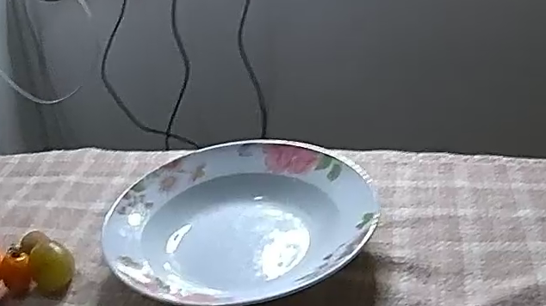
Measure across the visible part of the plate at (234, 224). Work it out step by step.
Actual span: about 18.6 cm
Edges: (102, 244), (378, 203)
Span in pixels = sqrt((378 - 102)^2 + (244 - 203)^2) = 279 px
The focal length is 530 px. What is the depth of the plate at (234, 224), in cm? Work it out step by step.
Distance = focal length * actual span / span in pixels = 530 * 18.6 / 279 = 35.3 cm
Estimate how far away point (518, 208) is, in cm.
39.8
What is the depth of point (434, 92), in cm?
72.2
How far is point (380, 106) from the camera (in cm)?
73.9
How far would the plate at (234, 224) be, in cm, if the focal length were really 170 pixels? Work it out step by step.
Distance = focal length * actual span / span in pixels = 170 * 18.6 / 279 = 11.3 cm
